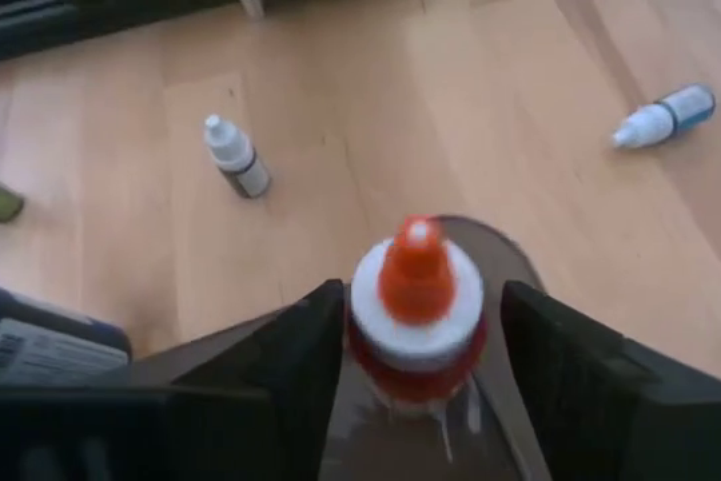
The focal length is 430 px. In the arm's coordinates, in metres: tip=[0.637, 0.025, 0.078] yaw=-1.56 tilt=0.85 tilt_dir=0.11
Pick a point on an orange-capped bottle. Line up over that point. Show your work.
Orange-capped bottle: at (417, 314)
Where the gripper would land: (424, 313)
Error right in the image ≈ -0.001 m
Error up in the image ≈ -0.008 m
Image right, in the arm's axes = (cos(yaw), sin(yaw)) = (cos(-1.56), sin(-1.56)) = (0.011, -1.000)
Image up, in the arm's axes = (-sin(yaw), cos(yaw)) = (1.000, 0.011)
Move = error right × image right + error up × image up = -0.001 × (0.011, -1.000) + (-0.008) × (1.000, 0.011) = (-0.008, 0.001) m
Target = tip + move = (0.637, 0.025) + (-0.008, 0.001) = (0.629, 0.026) m
Length of the move = √((-0.008)² + 0.001²) = 0.008 m
Already lined up (within 0.02 m)? 0.008 < 0.02, so yes
